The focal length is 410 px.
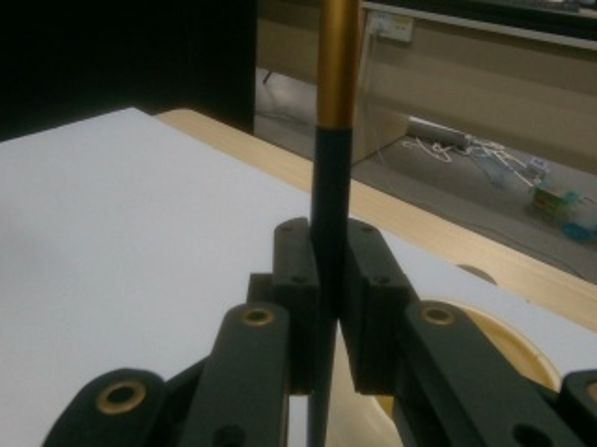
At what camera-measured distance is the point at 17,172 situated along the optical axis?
44.7cm

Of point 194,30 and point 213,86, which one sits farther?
point 213,86

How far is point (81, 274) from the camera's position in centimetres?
33.0

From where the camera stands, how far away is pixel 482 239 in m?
0.44

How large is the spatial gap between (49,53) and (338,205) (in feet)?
3.10

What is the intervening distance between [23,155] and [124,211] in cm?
18.7

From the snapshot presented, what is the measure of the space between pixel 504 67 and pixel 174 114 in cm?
105.1

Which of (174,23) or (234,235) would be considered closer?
(234,235)

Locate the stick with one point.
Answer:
(334, 168)

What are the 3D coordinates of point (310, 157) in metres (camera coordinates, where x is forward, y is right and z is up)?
(1.843, 0.053, 0.300)

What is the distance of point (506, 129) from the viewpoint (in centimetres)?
132.5

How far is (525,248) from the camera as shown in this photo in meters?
1.45

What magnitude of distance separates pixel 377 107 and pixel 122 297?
1.56 meters

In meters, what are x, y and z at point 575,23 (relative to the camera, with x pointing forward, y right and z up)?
(0.767, 0.515, 0.374)

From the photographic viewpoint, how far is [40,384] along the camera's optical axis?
9.90 inches

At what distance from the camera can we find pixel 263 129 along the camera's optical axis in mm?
2107

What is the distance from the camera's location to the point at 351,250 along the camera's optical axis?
3.05 inches
